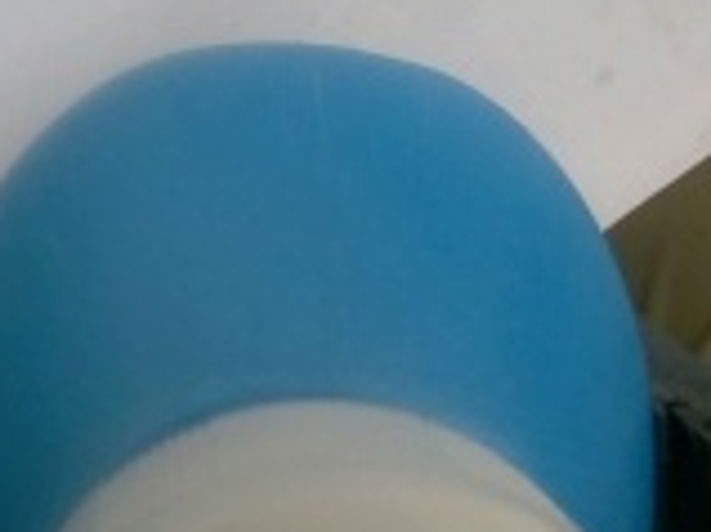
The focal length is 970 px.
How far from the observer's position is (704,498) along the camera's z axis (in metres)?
0.084

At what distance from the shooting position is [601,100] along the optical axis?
1.064ft

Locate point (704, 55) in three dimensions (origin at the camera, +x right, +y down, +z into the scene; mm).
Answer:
(103, -65, 328)

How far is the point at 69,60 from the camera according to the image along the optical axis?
288 mm

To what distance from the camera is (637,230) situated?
1.611ft

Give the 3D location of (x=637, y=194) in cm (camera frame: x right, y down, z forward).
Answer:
(8.5, -2.2, 33.2)

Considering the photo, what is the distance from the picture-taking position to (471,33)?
1.026ft

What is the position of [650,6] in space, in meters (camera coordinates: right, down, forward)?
(0.087, -0.079, 0.322)

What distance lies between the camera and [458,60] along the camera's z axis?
31.3cm

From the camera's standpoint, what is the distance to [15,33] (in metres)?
0.284

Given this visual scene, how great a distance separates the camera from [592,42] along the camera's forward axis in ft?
1.052

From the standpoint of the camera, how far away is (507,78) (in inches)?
12.49

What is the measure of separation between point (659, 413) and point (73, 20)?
24.1 centimetres
